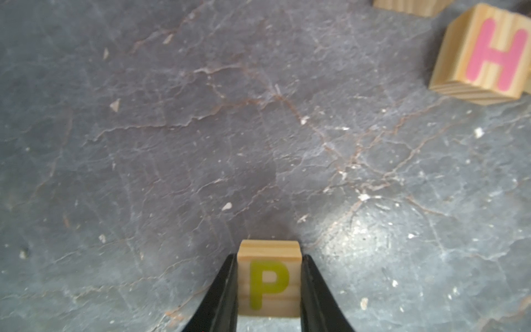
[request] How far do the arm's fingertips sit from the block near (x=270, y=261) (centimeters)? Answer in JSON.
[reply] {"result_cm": 1}
